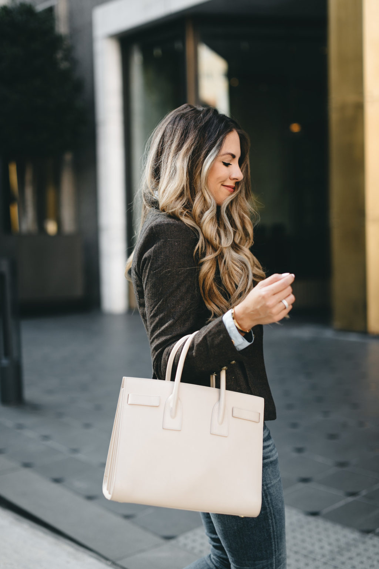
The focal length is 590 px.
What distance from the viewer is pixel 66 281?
1258cm

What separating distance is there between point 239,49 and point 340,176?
13.7 feet

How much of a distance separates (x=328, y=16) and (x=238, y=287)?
29.1 ft

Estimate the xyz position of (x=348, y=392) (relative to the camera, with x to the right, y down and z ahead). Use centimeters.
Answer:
(151, 103, 562)

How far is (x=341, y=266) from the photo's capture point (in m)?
8.91

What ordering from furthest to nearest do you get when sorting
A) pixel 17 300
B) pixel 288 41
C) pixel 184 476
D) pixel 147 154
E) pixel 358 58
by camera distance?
pixel 288 41, pixel 358 58, pixel 17 300, pixel 147 154, pixel 184 476

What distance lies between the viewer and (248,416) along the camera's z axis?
1502mm

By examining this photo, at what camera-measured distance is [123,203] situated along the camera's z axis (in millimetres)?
12742

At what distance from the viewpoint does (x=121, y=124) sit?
41.3 feet

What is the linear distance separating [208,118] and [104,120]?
11435 millimetres

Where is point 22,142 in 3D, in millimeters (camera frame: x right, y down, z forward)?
(-3386, -2862, 11945)

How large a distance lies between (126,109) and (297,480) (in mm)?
10622

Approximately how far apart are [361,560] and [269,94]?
10.6m

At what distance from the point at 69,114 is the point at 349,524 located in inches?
425

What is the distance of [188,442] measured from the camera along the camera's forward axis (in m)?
1.46

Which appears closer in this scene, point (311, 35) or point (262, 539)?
point (262, 539)

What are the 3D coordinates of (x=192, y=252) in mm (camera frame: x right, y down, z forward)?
(8, -87, 1579)

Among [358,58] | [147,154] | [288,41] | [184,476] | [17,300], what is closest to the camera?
[184,476]

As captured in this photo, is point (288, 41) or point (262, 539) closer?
point (262, 539)

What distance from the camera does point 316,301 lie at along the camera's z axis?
39.6 feet

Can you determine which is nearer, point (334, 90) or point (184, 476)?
point (184, 476)

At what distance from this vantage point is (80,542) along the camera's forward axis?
298cm

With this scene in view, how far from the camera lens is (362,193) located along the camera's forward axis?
8609 millimetres
